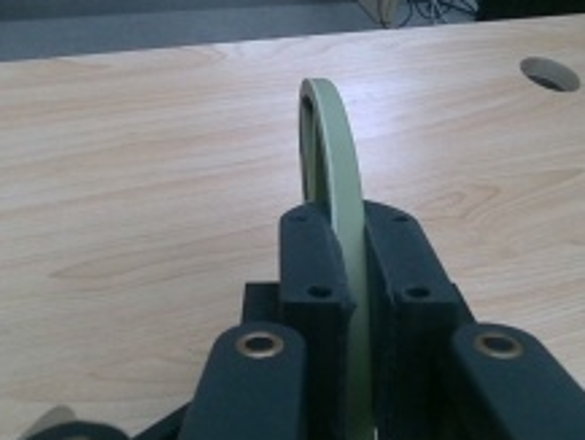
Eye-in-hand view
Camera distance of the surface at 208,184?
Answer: 0.321 m.
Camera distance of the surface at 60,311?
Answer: 0.253 m.
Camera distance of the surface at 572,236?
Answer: 0.337 m.
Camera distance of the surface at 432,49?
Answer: 0.466 m.
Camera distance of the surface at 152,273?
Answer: 0.274 m.
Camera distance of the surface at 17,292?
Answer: 0.256 m.
